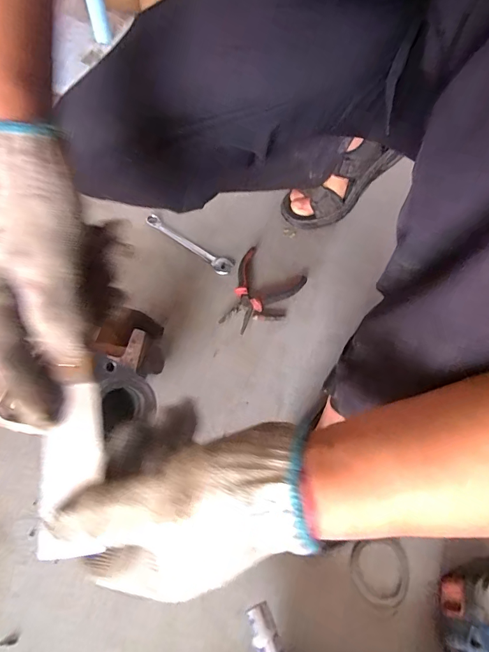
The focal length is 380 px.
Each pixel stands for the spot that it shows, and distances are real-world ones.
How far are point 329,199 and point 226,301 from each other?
0.250m

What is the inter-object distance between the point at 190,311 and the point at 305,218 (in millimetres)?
265

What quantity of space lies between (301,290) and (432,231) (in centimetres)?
36.8

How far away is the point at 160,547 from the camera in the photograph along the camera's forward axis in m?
0.196

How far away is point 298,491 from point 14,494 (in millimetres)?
363

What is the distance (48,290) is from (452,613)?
413 mm

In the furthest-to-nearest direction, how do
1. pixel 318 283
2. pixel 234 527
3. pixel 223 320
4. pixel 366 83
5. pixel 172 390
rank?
pixel 318 283 → pixel 223 320 → pixel 172 390 → pixel 366 83 → pixel 234 527

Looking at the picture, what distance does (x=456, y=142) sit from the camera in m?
0.161

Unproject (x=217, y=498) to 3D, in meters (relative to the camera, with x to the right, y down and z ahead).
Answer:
(-0.013, 0.081, 0.188)

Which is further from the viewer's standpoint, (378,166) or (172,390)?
(378,166)

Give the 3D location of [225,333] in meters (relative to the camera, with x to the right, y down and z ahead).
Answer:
(-0.026, 0.008, 0.522)

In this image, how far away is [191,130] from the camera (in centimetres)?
34.9

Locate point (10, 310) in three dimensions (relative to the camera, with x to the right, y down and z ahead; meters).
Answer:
(-0.123, -0.009, 0.202)

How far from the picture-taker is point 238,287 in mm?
552

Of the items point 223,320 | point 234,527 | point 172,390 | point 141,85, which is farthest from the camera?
point 223,320

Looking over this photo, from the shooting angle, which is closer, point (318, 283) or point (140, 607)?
point (140, 607)

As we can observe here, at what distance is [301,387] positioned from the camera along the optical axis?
49.0cm

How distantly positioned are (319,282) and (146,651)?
0.466 m

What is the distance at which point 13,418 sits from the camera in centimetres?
32.6

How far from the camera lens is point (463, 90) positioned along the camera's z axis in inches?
5.63

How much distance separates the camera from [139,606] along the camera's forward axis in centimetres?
37.3

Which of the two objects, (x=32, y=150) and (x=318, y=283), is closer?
(x=32, y=150)

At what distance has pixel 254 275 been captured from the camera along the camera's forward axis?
57.8 centimetres
